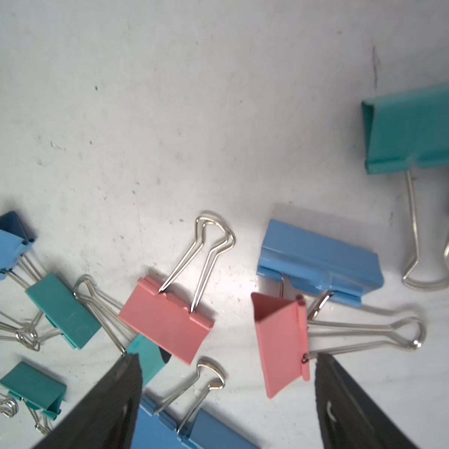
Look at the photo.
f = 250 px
Hey, how would you shift the blue clip @ (x=323, y=264) so it ends up where the teal clip @ (x=31, y=385) is? Use the camera's left/right, up/down and forward/back. Report lengths in centimetres. Round it. left 21 cm; down 11 cm; forward 10 cm
Moving the blue clip @ (x=323, y=264) horizontally to reach the pink binder clip @ (x=168, y=320): right or left? left
Would a finger opening of 1.6 cm be too small for the blue clip @ (x=323, y=264)? (yes/no) yes
